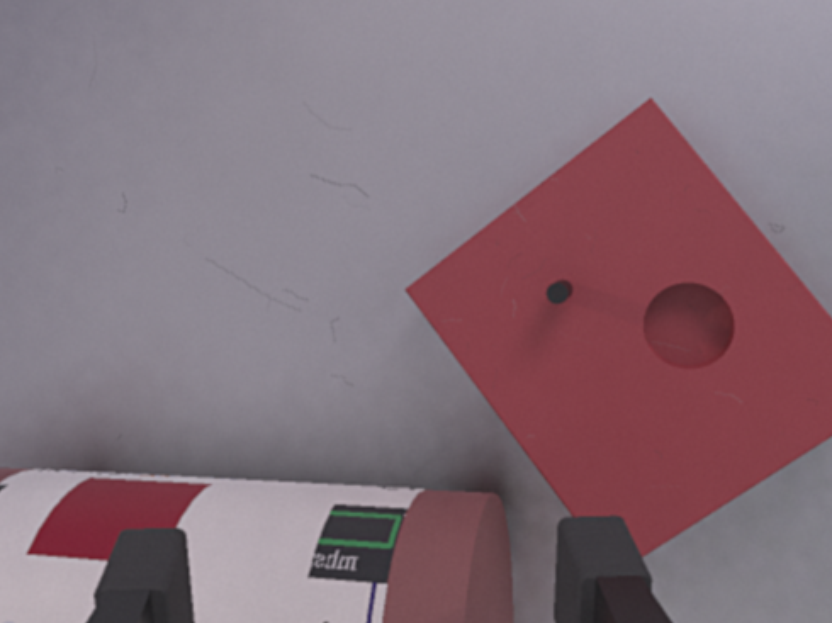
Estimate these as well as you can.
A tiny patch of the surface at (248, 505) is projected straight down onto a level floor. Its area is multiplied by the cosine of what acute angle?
74°
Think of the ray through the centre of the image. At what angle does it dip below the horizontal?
75°
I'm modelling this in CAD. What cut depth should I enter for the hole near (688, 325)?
0.6 centimetres
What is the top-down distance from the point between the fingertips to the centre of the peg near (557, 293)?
5.2 centimetres
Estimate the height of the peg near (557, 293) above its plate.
1.2 centimetres
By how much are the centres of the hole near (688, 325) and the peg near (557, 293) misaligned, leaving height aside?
2.5 centimetres
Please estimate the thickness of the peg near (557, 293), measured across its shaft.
0.4 centimetres
